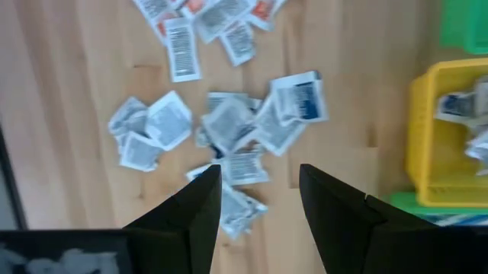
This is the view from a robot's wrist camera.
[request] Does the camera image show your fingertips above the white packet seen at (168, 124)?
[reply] no
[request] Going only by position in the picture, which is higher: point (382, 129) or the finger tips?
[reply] point (382, 129)
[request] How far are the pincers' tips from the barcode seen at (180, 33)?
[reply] around 0.214 m
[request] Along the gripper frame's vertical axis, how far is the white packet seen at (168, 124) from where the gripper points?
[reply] down by 0.031 m
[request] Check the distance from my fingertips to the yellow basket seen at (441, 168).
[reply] around 0.227 m
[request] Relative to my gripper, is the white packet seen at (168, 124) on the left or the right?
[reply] left
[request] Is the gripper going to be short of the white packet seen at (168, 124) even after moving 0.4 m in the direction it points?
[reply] no
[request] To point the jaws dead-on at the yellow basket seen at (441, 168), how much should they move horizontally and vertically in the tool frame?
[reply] right by 0.184 m, down by 0.059 m
